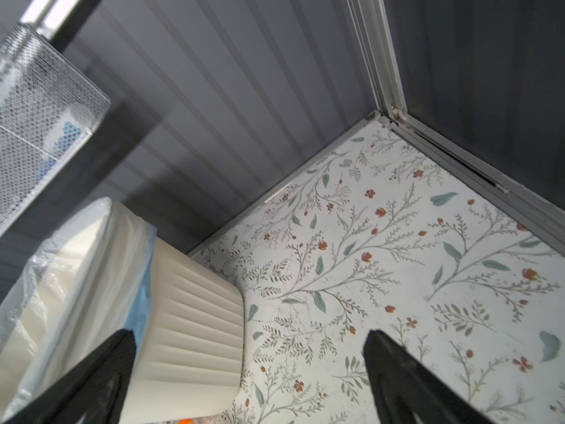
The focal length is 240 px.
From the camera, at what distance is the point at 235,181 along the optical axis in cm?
54.6

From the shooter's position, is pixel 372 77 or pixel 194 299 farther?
pixel 372 77

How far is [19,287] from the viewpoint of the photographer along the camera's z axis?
0.306m

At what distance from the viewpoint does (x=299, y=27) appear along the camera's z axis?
0.389 meters

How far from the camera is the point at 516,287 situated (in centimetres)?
29.8

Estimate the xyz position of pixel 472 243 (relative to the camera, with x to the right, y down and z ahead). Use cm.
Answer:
(23.3, 3.6, 33.4)

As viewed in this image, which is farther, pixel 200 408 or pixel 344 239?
pixel 344 239

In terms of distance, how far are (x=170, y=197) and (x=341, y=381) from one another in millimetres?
447

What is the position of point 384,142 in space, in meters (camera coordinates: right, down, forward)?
(0.185, -0.122, 0.471)

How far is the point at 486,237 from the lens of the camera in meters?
0.330

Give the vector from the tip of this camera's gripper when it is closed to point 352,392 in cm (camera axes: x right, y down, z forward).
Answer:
(9.9, 16.4, 22.4)

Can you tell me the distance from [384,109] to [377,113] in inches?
0.60

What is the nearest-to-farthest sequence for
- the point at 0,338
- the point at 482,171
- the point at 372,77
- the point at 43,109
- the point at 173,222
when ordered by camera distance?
1. the point at 43,109
2. the point at 0,338
3. the point at 482,171
4. the point at 372,77
5. the point at 173,222

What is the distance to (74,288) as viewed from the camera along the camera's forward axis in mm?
194

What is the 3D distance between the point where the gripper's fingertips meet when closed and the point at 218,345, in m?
0.302

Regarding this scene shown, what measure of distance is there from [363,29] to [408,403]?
0.488 meters

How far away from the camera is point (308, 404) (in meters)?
0.335

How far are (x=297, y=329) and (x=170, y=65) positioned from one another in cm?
44.3

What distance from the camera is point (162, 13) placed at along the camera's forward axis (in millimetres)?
311

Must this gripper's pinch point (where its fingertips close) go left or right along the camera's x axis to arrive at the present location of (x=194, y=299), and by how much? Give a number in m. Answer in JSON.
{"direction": "left", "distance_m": 0.113}

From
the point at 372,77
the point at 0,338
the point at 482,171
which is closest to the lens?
the point at 0,338

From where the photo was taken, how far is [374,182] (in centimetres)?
44.2

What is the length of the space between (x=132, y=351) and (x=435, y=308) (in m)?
0.340

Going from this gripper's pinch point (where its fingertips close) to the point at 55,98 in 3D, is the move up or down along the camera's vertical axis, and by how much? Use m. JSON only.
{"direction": "up", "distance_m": 0.174}

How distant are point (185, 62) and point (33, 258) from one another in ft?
1.249

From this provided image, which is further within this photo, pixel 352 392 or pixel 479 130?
pixel 479 130

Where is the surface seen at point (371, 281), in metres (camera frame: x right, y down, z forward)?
(0.125, 0.094, 0.369)
